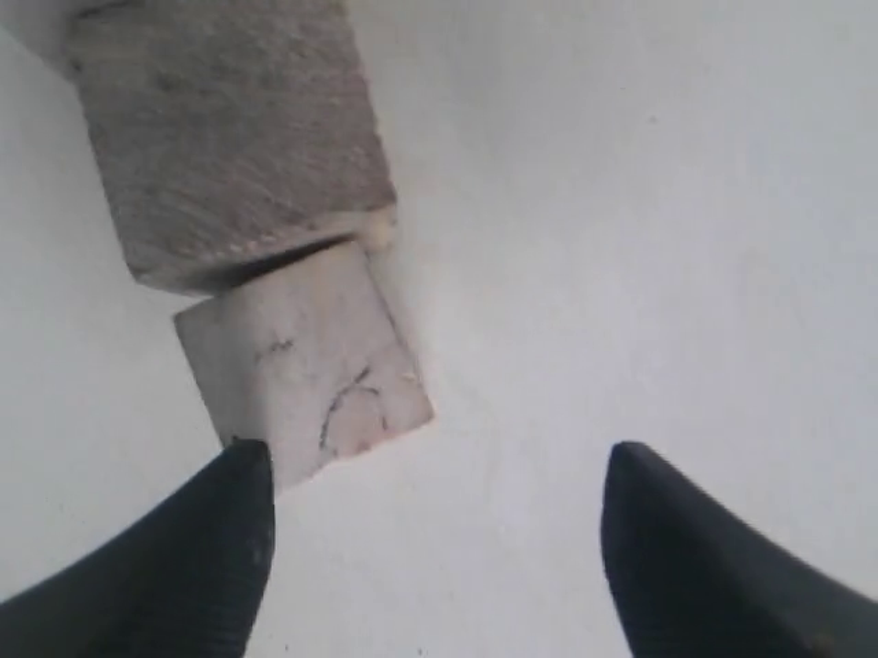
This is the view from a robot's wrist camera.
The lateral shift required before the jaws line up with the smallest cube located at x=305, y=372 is 2.4 centimetres left.
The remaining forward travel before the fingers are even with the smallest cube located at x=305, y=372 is 1.3 centimetres.
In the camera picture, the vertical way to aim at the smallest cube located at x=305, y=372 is up.
